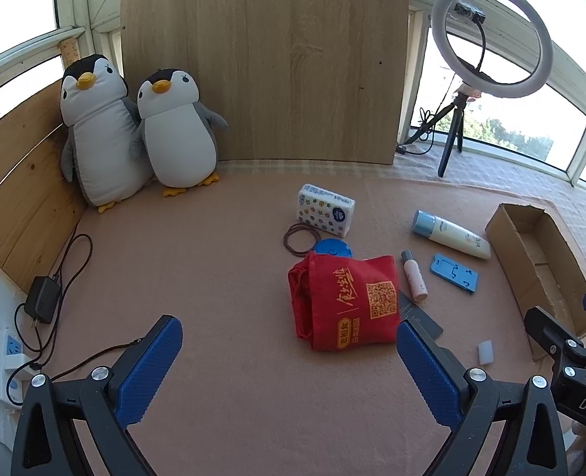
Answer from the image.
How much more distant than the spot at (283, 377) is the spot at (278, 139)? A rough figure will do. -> About 0.24 m.
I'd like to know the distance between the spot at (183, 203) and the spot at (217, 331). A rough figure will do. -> Around 0.24 m.
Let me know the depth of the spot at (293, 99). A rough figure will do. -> About 0.42 m.
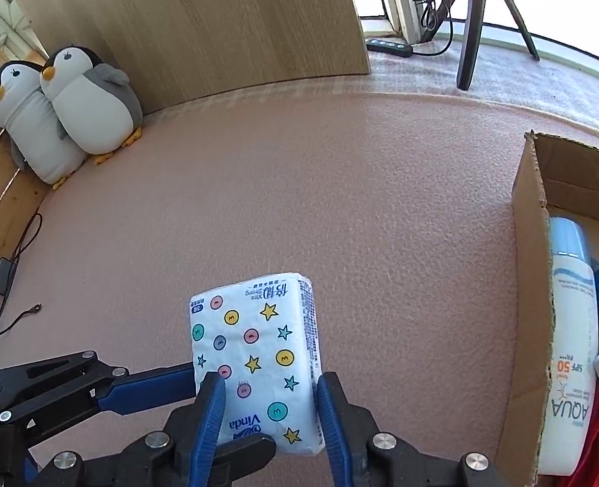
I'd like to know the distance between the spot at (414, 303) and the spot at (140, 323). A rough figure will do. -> Around 0.22 m.
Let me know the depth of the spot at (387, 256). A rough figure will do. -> About 0.21 m.
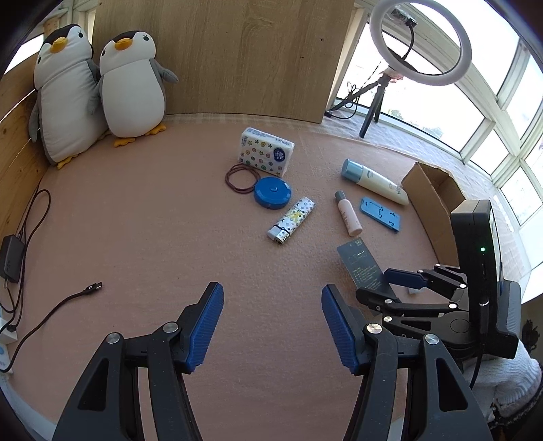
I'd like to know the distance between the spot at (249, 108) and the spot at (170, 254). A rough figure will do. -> Around 0.35 m.
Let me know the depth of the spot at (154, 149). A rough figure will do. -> About 0.29 m.
